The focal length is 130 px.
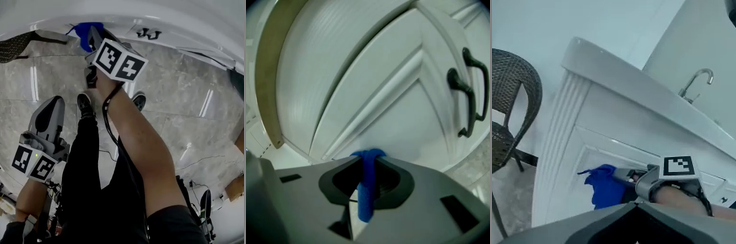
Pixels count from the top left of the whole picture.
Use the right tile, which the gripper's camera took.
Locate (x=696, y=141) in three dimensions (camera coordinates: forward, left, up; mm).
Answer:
(303, -216, -49)

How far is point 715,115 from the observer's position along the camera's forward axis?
968 millimetres

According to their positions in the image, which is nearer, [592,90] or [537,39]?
[592,90]

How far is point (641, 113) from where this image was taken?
0.265 metres

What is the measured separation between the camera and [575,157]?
0.962 ft

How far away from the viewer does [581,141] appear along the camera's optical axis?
0.279m

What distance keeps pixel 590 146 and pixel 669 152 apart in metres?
0.196

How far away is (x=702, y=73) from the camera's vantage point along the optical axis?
611mm

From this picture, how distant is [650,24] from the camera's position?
0.617 metres

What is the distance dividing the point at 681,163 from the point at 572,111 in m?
0.221

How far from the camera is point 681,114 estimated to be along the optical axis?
24.1cm

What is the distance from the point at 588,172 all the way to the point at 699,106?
3.378ft

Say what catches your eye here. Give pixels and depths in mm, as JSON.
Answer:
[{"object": "cloth", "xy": [606, 183], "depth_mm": 279}, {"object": "chrome faucet", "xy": [690, 82], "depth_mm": 676}]

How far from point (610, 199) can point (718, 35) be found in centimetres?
125.3

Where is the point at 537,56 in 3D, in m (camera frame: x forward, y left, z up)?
(0.656, 0.412, 0.350)

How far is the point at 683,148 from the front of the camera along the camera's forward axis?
12.21 inches

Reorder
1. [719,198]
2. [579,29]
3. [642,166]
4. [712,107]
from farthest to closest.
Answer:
1. [712,107]
2. [579,29]
3. [719,198]
4. [642,166]

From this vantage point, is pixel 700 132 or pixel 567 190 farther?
pixel 567 190
